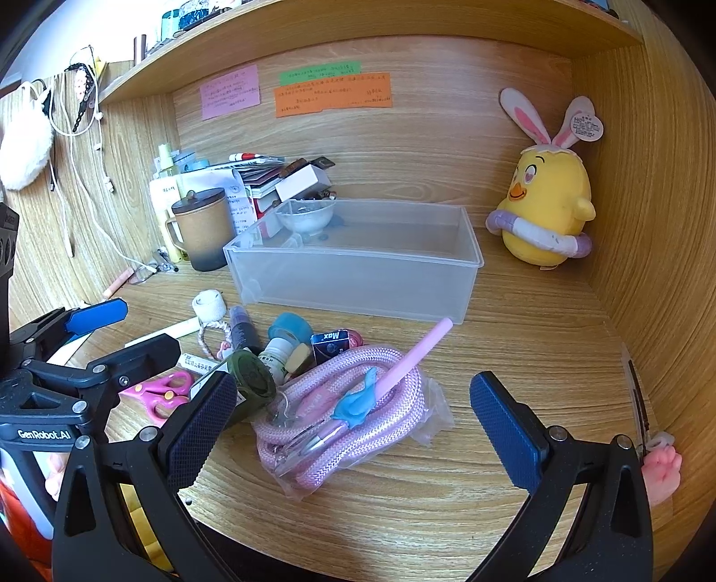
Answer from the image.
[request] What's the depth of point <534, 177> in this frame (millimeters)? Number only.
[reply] 271
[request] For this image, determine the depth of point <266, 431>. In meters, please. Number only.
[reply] 0.153
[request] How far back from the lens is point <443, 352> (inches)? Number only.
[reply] 9.3
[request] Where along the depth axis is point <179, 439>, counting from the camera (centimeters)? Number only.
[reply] 6.1
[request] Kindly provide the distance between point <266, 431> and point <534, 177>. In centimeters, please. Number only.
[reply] 39.0
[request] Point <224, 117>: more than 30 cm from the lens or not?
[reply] yes
